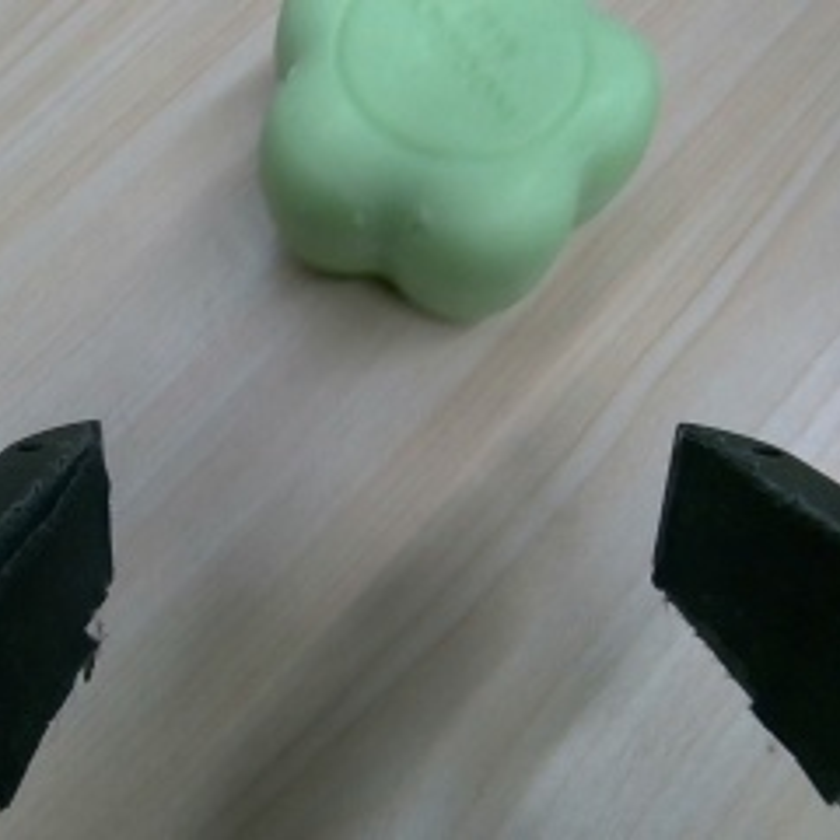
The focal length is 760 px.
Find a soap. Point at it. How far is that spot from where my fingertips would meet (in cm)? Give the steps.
Where the fingertips would meet: at (383, 470), depth ≈ 11.4 cm
Soap: at (453, 148), depth ≈ 11.1 cm
Ahead = object depth - fingertip depth = 11.1 - 11.4 = -0.3 cm
Right of the fingertips ≈ 1.0 cm
Down from the fingertips ≈ -4.7 cm
Total distance = √(ahead² + right² + down²) = √((-0.3)² + 1.0² + (-4.7)²) = 4.8 cm
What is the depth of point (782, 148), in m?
0.151
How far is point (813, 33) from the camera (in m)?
0.158
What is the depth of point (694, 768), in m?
0.124
